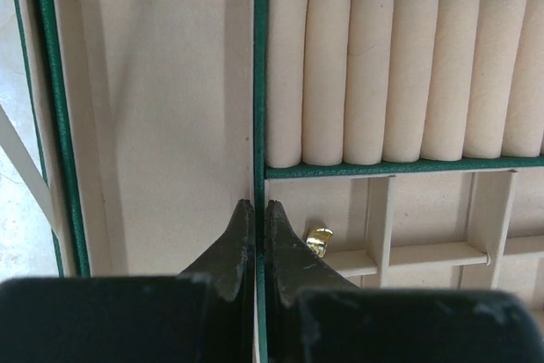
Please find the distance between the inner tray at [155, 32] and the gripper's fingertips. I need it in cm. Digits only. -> 7.8
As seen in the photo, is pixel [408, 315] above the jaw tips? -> no
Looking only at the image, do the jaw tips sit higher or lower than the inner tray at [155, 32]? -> lower
